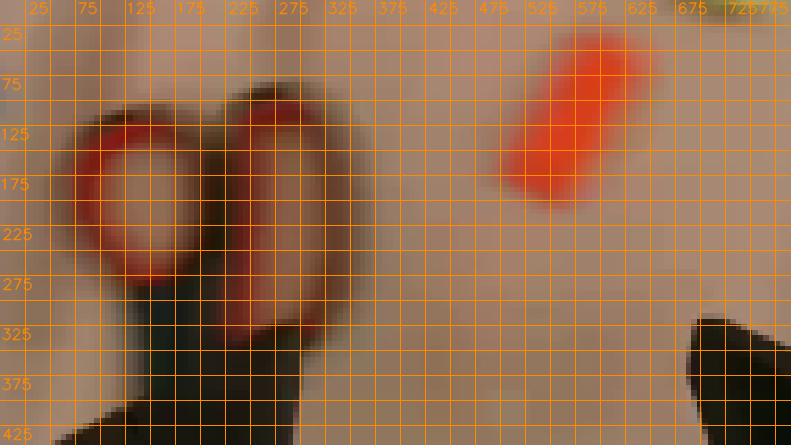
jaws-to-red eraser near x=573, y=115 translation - right 2.9cm, up 1.9cm, forward 9.0cm
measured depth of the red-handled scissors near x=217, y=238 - 18.6cm
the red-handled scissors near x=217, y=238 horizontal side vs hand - left
